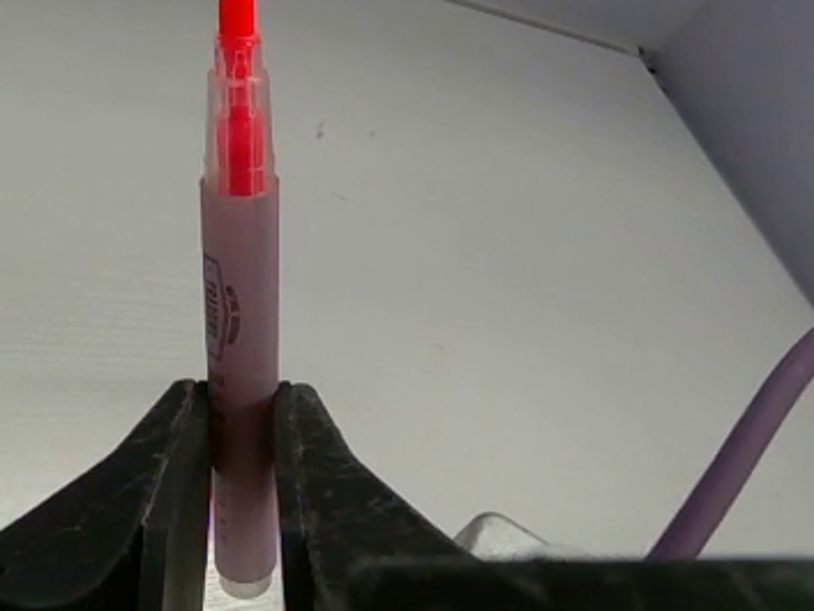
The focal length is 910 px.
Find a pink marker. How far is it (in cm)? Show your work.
Position in the image: (238, 185)
Endpoints: (206, 293), (277, 293)
Size in pixels = 277 - 206 = 71 px
Actual size ~ 1.0 cm
Depth = focal length * actual size / size in pixels = 910 * 1.0 / 71 = 12.8 cm
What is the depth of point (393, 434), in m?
0.431
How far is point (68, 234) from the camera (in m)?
0.410
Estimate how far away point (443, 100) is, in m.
0.645
